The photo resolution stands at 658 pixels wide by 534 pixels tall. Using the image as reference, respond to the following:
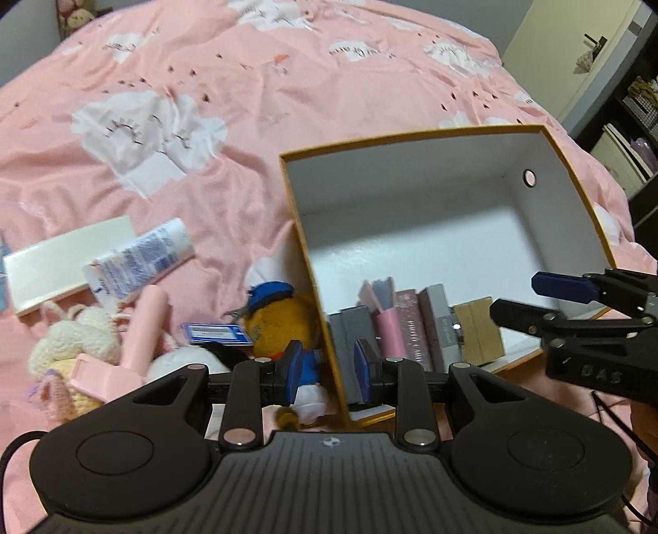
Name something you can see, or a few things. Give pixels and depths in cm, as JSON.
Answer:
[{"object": "pink bedspread", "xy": [230, 135], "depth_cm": 35.8}]

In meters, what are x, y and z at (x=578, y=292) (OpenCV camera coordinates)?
(0.179, 0.013, 0.168)

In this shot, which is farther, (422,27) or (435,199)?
(422,27)

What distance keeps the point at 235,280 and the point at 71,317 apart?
0.17 meters

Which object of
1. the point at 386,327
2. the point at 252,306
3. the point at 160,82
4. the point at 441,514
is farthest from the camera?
the point at 160,82

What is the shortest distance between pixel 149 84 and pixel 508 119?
0.65 m

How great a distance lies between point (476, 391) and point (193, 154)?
1.301ft

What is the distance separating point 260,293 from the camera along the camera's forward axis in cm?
26.8

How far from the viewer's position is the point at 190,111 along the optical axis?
34.9 cm

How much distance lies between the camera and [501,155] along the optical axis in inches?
12.24

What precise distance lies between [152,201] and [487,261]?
404 mm

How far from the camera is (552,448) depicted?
0.145 ft

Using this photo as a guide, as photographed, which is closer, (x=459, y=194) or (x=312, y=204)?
(x=312, y=204)

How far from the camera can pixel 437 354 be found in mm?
233

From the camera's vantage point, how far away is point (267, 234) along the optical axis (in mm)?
336

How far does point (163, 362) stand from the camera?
20.7 centimetres

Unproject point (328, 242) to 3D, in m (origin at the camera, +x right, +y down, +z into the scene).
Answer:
(-0.002, -0.035, 0.339)

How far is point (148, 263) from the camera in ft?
0.85
